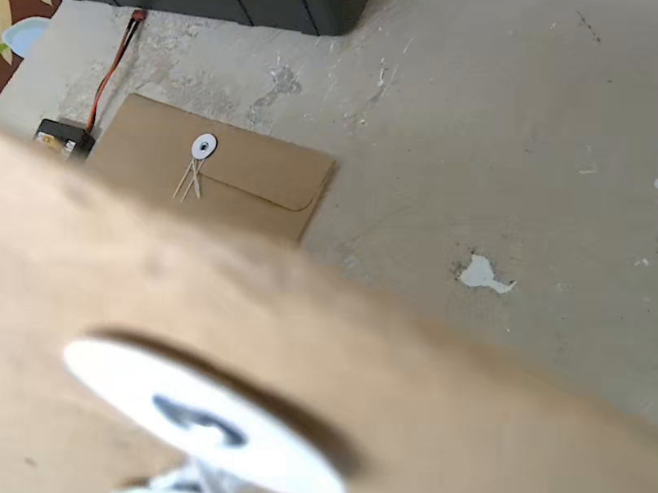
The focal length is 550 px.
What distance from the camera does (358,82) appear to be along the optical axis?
464 millimetres

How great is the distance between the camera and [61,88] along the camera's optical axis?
1.841ft

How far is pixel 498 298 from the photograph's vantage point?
14.98 inches

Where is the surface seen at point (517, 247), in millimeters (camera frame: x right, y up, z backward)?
(114, 0, -390)

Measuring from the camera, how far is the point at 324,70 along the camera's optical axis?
0.477 m

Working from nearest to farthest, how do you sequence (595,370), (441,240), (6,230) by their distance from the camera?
(6,230) < (595,370) < (441,240)

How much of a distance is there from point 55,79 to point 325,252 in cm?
38.3

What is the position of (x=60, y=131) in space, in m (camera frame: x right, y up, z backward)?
(-0.273, 0.110, -0.514)

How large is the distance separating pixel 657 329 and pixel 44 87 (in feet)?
1.910

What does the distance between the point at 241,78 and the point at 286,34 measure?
54 mm

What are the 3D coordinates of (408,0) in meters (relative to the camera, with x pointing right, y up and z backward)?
(0.061, 0.191, -0.480)

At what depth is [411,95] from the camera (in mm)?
448

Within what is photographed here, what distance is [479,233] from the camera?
39.8cm

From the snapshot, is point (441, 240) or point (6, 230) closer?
point (6, 230)

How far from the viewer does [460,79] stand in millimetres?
442

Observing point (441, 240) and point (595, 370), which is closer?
point (595, 370)

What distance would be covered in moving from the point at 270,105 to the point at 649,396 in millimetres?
319

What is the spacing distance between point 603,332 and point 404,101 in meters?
0.199

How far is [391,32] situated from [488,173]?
5.72 inches

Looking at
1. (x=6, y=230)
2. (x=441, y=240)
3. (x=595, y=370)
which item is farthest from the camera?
(x=441, y=240)

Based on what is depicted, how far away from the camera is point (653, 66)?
16.22 inches

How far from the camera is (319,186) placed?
1.428 feet
